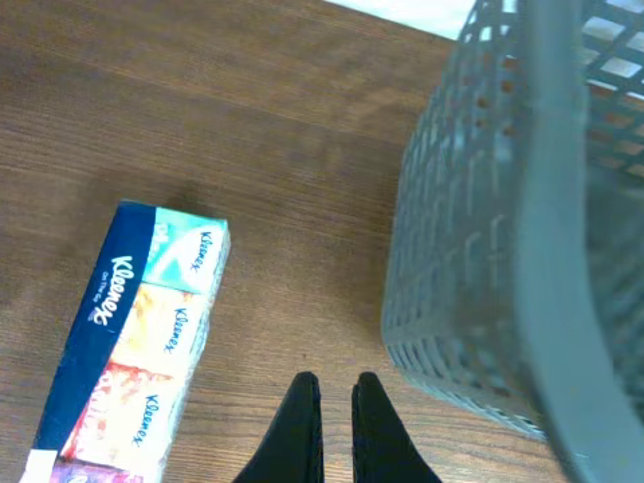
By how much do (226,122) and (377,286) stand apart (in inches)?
7.79

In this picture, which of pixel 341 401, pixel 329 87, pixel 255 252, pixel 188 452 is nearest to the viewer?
pixel 188 452

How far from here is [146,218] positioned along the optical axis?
30.4 centimetres

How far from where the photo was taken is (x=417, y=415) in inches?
13.73

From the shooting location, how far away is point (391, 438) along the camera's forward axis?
0.064 m

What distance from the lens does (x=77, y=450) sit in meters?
0.256

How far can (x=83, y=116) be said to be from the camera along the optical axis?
1.236 feet

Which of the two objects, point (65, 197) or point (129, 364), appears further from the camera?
point (65, 197)

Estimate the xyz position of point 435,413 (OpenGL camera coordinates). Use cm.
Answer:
(9.3, -14.2, -35.1)

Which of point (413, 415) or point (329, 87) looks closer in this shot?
point (413, 415)

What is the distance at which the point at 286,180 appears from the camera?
1.277 feet

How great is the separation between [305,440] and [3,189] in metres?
0.373

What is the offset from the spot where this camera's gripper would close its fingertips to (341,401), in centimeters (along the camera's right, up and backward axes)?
(0.9, -9.2, -24.8)

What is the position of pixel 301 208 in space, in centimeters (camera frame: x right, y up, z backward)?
(-1.7, 2.9, -38.4)

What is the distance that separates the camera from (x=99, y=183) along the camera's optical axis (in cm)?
36.3

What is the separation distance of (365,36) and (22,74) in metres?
0.310

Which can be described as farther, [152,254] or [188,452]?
[188,452]

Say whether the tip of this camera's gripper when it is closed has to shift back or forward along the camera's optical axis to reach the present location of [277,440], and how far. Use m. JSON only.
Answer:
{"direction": "back", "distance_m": 0.029}

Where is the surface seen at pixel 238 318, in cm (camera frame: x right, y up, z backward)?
(-6.5, -6.1, -34.9)

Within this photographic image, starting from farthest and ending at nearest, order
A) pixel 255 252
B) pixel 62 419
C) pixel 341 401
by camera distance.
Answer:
pixel 255 252
pixel 341 401
pixel 62 419

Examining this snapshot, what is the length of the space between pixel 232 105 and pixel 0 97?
181 mm

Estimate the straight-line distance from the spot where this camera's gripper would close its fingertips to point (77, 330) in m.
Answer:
0.242

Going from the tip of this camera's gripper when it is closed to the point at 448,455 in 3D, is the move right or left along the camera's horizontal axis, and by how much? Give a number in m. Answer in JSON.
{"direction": "right", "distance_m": 0.096}

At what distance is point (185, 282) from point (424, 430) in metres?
0.220

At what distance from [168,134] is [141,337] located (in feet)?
0.604

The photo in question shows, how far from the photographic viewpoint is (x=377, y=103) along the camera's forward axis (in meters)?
0.428

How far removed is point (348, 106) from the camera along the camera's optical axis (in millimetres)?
421
